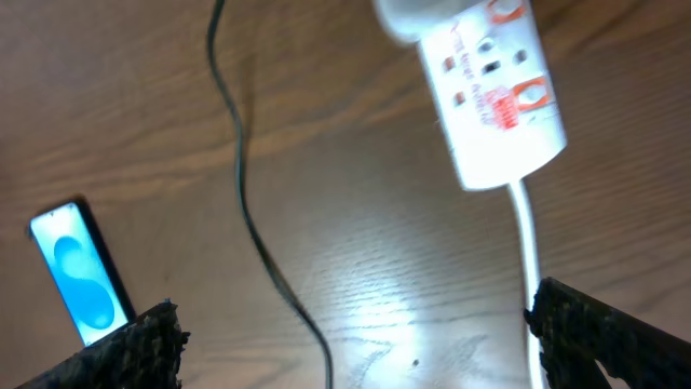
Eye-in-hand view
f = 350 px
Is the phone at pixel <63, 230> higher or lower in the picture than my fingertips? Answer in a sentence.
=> The phone at pixel <63, 230> is higher in the picture.
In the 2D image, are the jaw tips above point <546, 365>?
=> Yes.
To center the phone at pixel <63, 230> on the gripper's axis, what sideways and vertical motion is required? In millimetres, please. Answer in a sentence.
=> The gripper should go 276 millimetres to the left and 104 millimetres down.
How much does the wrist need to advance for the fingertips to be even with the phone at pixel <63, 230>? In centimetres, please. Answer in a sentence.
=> Along the gripper's pointing direction, the phone at pixel <63, 230> lies ahead of the fingertips by 22.1 centimetres.
